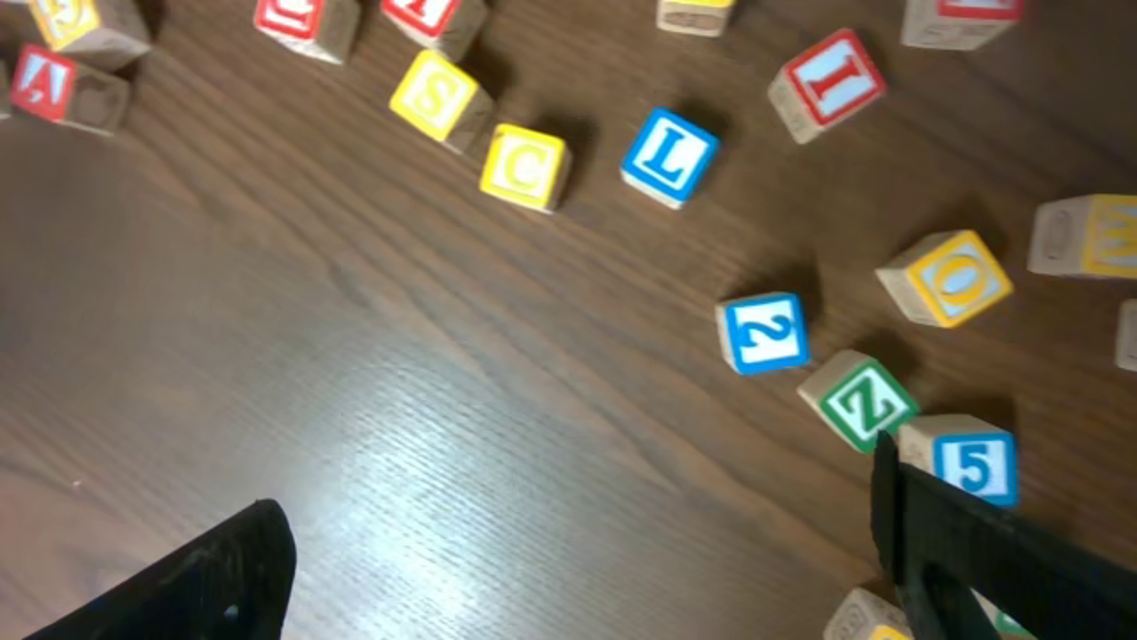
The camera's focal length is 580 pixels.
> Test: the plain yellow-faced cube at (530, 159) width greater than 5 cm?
Nope
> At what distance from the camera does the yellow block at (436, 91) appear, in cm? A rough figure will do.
About 25 cm
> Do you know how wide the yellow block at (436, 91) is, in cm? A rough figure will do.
About 3 cm
